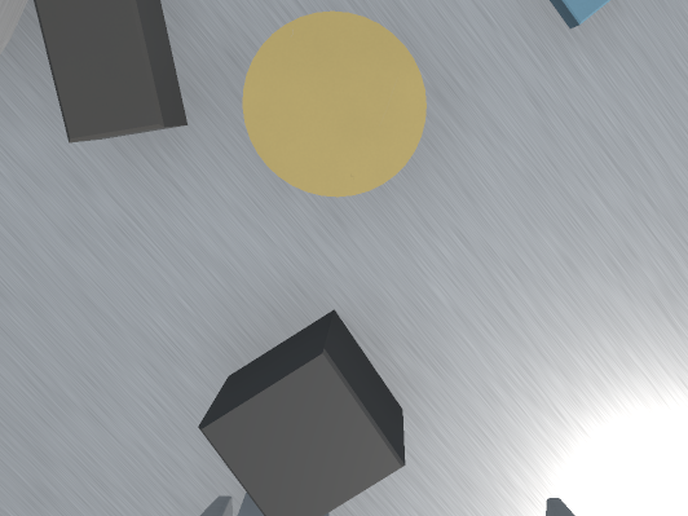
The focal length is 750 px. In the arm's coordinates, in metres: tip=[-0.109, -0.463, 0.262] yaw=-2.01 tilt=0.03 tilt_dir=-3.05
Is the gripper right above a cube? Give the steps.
Cube: at (307, 426)
Where the gripper would land: (390, 297)
Gap right in the image ~ -0.029 m
Gap up in the image ~ -0.033 m
Image right, in the arm's axes = (cos(yaw), sin(yaw)) = (cos(-2.01), sin(-2.01)) = (-0.425, -0.905)
Image up, in the arm's axes = (-sin(yaw), cos(yaw)) = (0.905, -0.425)
Move = gap right * image right + gap up * image up = -0.029 * (-0.425, -0.905) + (-0.033) * (0.905, -0.425) = (-0.018, 0.040) m
Target = tip + move = (-0.109, -0.463) + (-0.018, 0.040) = (-0.127, -0.423) m
Length of the move = sqrt((-0.018)**2 + 0.040**2) = 0.044 m
Lined up (within 0.02 m)? 0.044 >= 0.02, so no
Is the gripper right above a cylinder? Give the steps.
Cylinder: at (334, 104)
Where the gripper would land: (390, 297)
Gap right in the image ~ -0.019 m
Gap up in the image ~ 0.078 m
Image right, in the arm's axes = (cos(yaw), sin(yaw)) = (cos(-2.01), sin(-2.01)) = (-0.425, -0.905)
Image up, in the arm's axes = (-sin(yaw), cos(yaw)) = (0.905, -0.425)
Move = gap right * image right + gap up * image up = -0.019 * (-0.425, -0.905) + 0.078 * (0.905, -0.425) = (0.079, -0.016) m
Target = tip + move = (-0.109, -0.463) + (0.079, -0.016) = (-0.030, -0.479) m
Length of the move = sqrt(0.079**2 + (-0.016)**2) = 0.081 m
Lined up (within 0.02 m)? 0.081 >= 0.02, so no
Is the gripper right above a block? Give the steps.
Block: at (106, 43)
Where the gripper would land: (390, 297)
Gap right in the image ~ -0.099 m
Gap up in the image ~ 0.096 m
Image right, in the arm's axes = (cos(yaw), sin(yaw)) = (cos(-2.01), sin(-2.01)) = (-0.425, -0.905)
Image up, in the arm's axes = (-sin(yaw), cos(yaw)) = (0.905, -0.425)
Move = gap right * image right + gap up * image up = -0.099 * (-0.425, -0.905) + 0.096 * (0.905, -0.425) = (0.129, 0.049) m
Target = tip + move = (-0.109, -0.463) + (0.129, 0.049) = (0.020, -0.414) m
Length of the move = sqrt(0.129**2 + 0.049**2) = 0.138 m
Lined up (within 0.02 m)? 0.138 >= 0.02, so no
